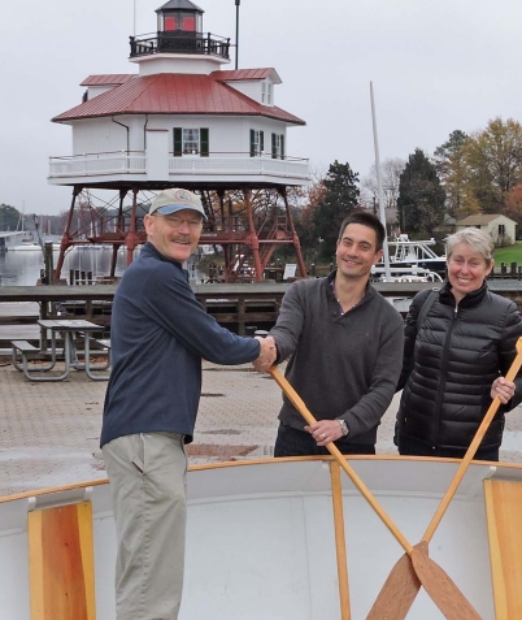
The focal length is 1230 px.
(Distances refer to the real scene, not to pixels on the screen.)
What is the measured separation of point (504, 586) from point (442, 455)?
2.22ft

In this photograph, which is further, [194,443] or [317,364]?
[194,443]

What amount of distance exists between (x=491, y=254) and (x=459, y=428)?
0.83 meters

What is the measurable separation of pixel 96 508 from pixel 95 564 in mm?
251

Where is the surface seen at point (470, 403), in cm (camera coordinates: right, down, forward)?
(99, 44, 577)

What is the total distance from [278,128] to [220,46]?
5026mm

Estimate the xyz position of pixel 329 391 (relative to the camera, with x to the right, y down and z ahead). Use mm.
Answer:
(302, 363, 5432)

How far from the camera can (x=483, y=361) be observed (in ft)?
18.8

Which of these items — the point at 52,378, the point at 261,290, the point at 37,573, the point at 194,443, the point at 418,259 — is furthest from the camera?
the point at 418,259

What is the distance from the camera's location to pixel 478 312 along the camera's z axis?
19.0 ft

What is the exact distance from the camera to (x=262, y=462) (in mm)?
5677

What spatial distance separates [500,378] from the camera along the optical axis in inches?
220

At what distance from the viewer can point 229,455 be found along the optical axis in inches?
469

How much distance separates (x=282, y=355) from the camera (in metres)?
5.25

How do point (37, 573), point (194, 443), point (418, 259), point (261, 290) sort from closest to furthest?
point (37, 573), point (194, 443), point (261, 290), point (418, 259)

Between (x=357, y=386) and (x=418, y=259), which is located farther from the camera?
(x=418, y=259)

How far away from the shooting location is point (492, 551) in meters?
5.71

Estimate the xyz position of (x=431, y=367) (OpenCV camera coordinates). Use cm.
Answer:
(81, 27, 581)

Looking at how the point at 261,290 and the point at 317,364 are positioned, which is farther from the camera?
the point at 261,290

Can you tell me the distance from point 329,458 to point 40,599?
55.8 inches

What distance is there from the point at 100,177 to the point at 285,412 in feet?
182

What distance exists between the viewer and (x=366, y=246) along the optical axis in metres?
5.42

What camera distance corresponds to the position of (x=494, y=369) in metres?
5.79
